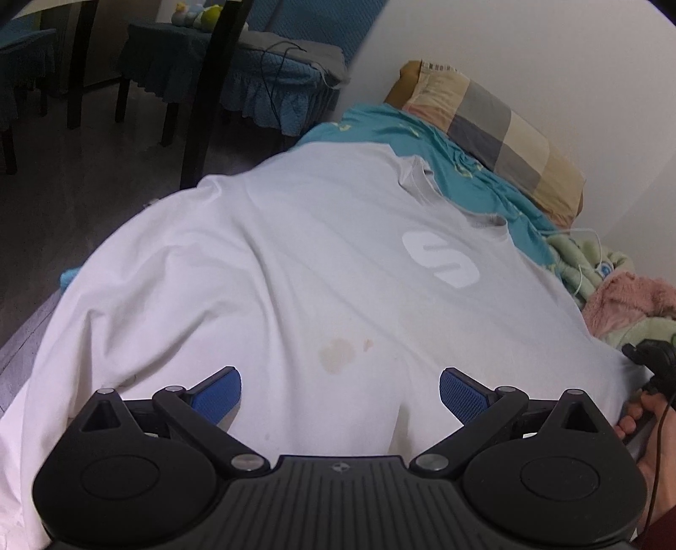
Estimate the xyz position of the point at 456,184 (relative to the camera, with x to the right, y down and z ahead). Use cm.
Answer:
(24.1, -23.1, 60.0)

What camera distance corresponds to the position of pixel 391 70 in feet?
3.259

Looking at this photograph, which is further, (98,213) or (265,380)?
(98,213)

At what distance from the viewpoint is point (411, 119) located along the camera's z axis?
0.745 meters

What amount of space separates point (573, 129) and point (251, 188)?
1.279m

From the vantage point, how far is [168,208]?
0.248 m

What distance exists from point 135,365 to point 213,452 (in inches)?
5.05

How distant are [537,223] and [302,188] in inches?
28.61

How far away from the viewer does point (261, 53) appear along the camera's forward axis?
0.691m

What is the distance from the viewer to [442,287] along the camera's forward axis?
318 millimetres

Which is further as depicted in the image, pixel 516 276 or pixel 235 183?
pixel 516 276

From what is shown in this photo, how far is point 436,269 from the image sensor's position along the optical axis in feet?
1.096

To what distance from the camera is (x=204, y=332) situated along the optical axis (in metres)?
0.190

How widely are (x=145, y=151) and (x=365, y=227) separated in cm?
98.8

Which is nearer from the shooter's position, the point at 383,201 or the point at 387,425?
the point at 387,425

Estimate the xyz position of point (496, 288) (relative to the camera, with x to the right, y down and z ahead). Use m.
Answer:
(0.193, -0.009, 0.360)

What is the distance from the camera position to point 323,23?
878 millimetres

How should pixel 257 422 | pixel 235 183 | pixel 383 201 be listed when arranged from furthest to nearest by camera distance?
pixel 383 201, pixel 235 183, pixel 257 422

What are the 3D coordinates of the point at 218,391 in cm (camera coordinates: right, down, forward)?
(-4.8, 3.8, 11.3)

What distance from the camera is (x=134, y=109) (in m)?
0.970

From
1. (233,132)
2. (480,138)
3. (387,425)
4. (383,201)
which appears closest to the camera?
(387,425)

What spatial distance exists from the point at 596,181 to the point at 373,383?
139.8 cm

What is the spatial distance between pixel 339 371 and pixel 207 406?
11.6 centimetres
